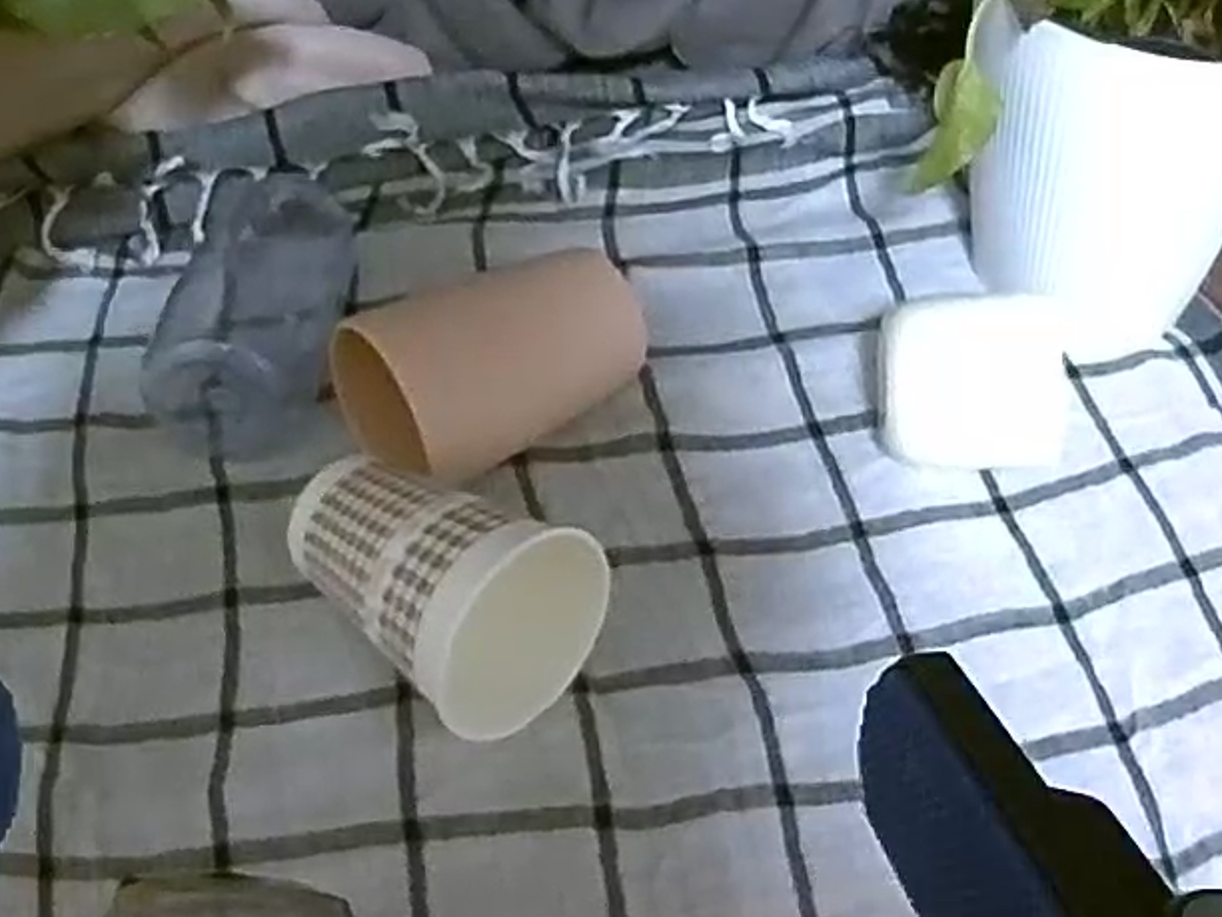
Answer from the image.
Query: If this photo were cut into a left photo and a right photo, which one, right or left, would the white plant pot at (1113, 180) mostly be missing from?
[A] right [B] left
Result: B
Query: If someone looks at a mirrored copy of this photo, which side, left or right, should they search for the white plant pot at (1113, 180)?
[A] left [B] right
Result: A
